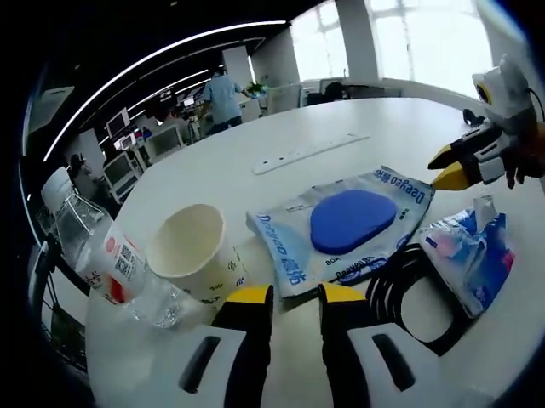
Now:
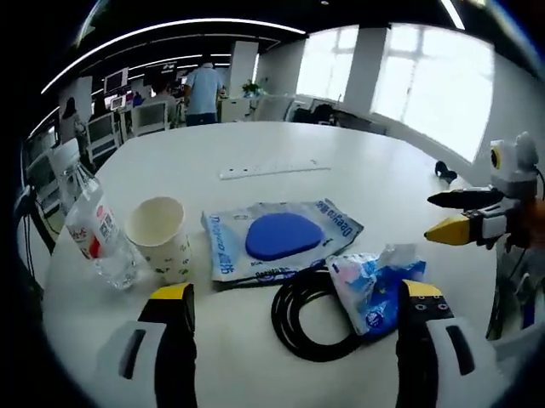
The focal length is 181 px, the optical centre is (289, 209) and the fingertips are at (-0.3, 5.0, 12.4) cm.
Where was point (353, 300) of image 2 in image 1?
[459, 277]
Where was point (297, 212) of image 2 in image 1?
[358, 188]
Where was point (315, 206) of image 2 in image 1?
[374, 177]
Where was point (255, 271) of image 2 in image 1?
[334, 271]
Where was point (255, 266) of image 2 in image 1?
[332, 265]
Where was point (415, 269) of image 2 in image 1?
[499, 225]
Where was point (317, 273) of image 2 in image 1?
[408, 253]
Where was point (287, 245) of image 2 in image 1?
[362, 228]
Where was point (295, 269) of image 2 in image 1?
[380, 256]
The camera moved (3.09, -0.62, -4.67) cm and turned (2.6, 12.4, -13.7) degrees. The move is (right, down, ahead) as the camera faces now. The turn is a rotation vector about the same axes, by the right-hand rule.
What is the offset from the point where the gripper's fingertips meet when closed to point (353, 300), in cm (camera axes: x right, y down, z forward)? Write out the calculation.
In image 1: (459, 277)
Lens distortion: too large to triangulate
Estimated depth ≈ 14.9 cm
Right of the camera ≈ 6.0 cm
Down from the camera ≈ 8.7 cm
Offset = (right, down, depth) − fingertips = (6.0, 8.7, 14.9) − (-0.3, 5.0, 12.4) = (6.3, 3.7, 2.5) cm
Between the fingers? no
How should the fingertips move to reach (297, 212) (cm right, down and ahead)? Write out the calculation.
In image 1: (358, 188)
Lens distortion: too large to triangulate
Estimated depth ≈ 28.9 cm
Right of the camera = (x − centre x) × depth ÷ focal length = (297 − 289) × 28.9 ÷ 181 = 1.3 cm
Down from the camera = (y − centre y) × depth ÷ focal length = (212 − 209) × 28.9 ÷ 181 = 0.5 cm
Offset = (right, down, depth) − fingertips = (1.3, 0.5, 28.9) − (-0.3, 5.0, 12.4) = (1.6, -4.5, 16.5) cm
Between the fingers? no
